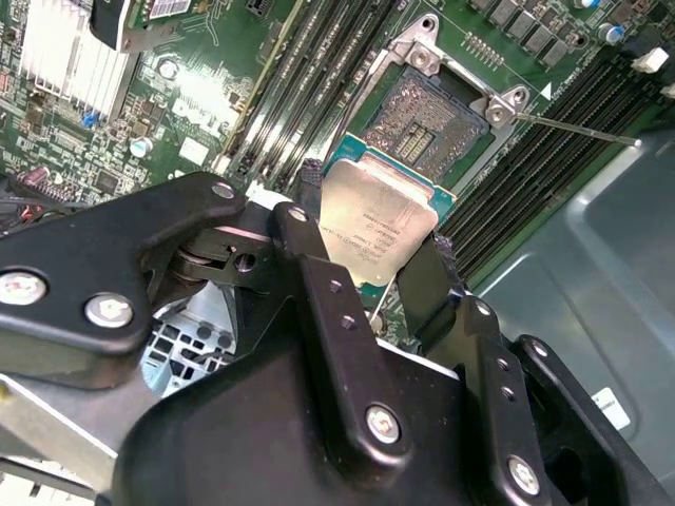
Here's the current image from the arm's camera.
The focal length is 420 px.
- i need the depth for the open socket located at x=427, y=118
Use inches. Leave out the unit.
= 8.1
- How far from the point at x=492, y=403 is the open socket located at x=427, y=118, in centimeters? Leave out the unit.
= 16.0
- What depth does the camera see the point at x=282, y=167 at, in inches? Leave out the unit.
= 8.8
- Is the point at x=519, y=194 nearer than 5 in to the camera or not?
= nope
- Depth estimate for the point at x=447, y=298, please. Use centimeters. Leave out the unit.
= 12.7
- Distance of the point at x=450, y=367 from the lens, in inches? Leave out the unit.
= 4.0
